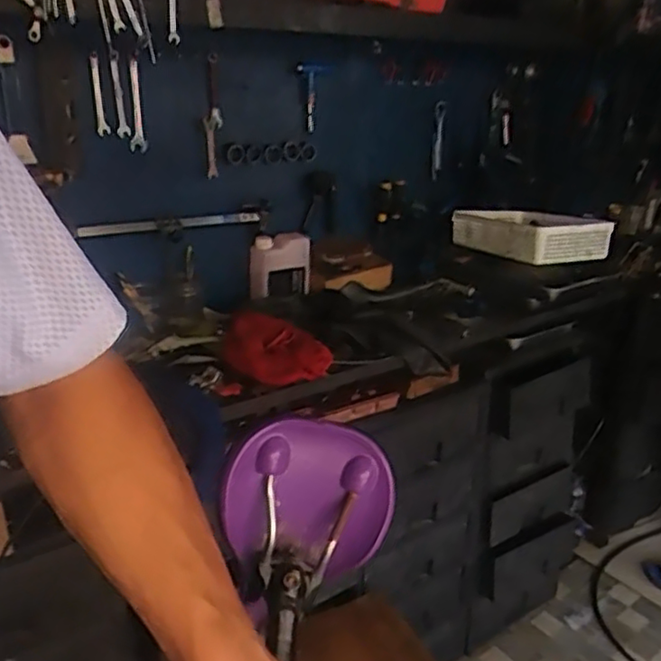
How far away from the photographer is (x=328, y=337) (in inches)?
52.16

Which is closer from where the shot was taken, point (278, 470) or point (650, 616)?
point (278, 470)

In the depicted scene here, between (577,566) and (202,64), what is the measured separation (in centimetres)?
178.8

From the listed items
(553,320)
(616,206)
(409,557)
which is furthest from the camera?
(616,206)

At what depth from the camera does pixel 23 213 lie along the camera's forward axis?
0.307 m

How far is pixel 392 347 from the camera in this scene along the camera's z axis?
1262 mm

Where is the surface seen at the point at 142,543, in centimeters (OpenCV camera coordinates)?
(-10.6, 11.9, 36.8)

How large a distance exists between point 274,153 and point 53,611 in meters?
0.956

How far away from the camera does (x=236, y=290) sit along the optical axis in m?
1.506

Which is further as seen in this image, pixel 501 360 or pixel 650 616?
pixel 650 616

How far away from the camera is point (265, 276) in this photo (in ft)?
4.747

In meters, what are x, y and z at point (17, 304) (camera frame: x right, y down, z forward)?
(-0.151, -0.012, 0.316)

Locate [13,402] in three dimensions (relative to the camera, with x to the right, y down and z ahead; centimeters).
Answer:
(-19.0, 4.3, 39.2)

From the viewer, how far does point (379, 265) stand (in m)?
1.586

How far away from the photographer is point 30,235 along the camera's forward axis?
0.313 meters

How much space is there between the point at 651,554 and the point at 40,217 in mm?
2179

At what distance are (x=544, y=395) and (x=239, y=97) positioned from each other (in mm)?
979

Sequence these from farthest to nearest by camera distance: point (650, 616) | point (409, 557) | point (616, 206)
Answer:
point (616, 206) > point (650, 616) > point (409, 557)

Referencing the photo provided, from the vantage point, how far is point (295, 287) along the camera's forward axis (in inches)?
57.04

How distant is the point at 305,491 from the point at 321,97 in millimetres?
1131

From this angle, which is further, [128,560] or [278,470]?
[278,470]

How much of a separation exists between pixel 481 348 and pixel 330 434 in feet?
3.236

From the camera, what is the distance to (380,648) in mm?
1209
